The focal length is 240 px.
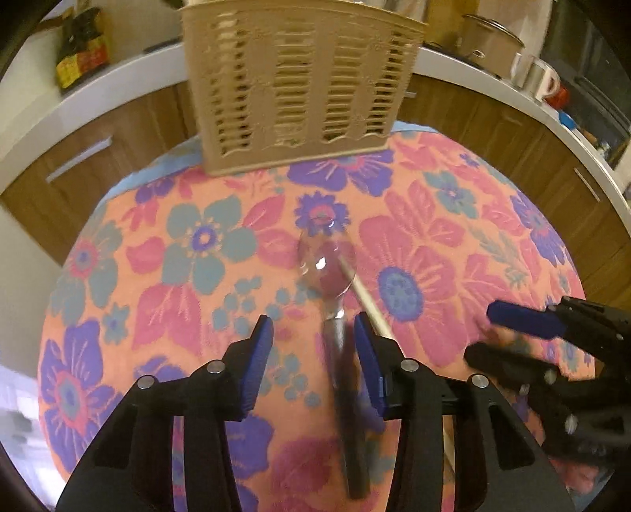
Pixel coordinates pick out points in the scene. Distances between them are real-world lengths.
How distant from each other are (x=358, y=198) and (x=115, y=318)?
0.201 m

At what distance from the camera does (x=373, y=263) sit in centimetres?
15.7

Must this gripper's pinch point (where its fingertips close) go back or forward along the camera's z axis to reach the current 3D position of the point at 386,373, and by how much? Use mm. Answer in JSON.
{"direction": "back", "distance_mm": 54}

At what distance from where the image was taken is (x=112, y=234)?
14.7cm

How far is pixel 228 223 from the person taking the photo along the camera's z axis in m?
0.163

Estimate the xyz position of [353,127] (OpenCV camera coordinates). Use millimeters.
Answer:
(35, -121, 193)

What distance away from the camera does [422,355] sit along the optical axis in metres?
0.128

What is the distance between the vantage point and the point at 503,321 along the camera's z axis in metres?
0.122

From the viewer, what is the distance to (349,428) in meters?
0.104

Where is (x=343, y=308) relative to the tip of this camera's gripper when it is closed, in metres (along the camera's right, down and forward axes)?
(0.017, -0.007, 0.009)

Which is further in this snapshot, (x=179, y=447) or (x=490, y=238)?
(x=490, y=238)

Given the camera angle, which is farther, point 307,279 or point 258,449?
point 307,279

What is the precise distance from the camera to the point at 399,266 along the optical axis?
0.158m

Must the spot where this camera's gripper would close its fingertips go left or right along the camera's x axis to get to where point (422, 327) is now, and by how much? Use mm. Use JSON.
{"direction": "right", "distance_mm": 67}

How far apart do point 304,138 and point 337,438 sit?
0.704 ft

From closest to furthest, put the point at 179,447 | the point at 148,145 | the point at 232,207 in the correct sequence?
the point at 179,447 → the point at 232,207 → the point at 148,145

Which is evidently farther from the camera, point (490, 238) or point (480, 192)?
point (480, 192)

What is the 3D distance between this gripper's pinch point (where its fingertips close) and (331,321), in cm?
1.0

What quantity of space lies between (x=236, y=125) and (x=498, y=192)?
0.298 m

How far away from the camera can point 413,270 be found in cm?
15.8

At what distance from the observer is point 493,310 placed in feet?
0.418

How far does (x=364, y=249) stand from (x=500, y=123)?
67.9 centimetres

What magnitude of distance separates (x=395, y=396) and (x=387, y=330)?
0.211 feet

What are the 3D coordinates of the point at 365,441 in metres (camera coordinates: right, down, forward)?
(0.027, 0.096, 0.101)

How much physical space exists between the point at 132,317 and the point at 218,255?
0.073 metres

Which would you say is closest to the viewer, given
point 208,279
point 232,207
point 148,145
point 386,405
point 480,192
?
point 386,405

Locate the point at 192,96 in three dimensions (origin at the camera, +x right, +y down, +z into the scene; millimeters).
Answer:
(-85, -115, 124)
